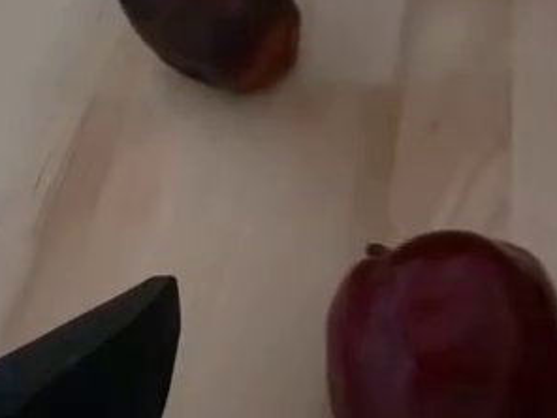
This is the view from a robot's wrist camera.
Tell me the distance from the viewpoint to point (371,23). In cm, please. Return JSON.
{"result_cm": 29.8}
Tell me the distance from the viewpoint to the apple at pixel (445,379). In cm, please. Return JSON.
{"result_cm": 15.8}
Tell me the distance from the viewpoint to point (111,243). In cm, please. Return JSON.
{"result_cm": 26.1}
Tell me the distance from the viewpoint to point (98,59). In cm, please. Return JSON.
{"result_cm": 30.9}
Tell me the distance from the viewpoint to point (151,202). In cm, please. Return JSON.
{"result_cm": 26.8}
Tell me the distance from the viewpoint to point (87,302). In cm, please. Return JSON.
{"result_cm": 25.0}
